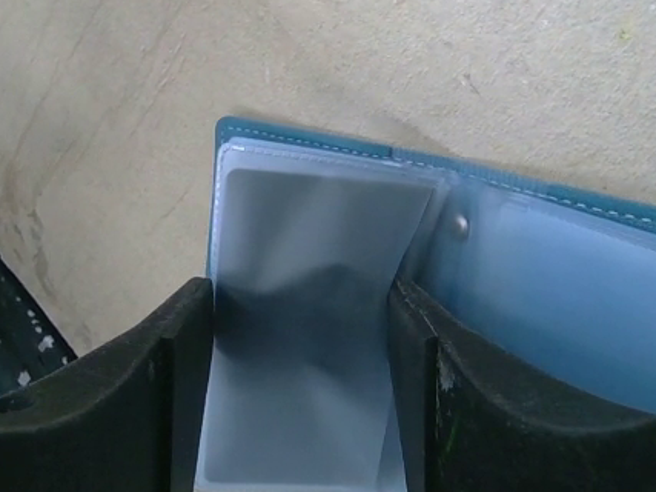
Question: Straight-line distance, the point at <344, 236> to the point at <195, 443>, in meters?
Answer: Approximately 0.057 m.

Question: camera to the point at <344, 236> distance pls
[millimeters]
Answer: Somewhere near 143 mm.

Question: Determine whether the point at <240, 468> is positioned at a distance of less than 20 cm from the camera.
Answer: yes

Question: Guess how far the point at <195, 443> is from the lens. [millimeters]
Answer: It's 120 mm away.

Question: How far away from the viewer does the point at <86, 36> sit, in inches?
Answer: 8.6 in, roughly.

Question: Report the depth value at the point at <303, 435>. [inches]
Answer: The point at <303, 435> sits about 6.2 in away.

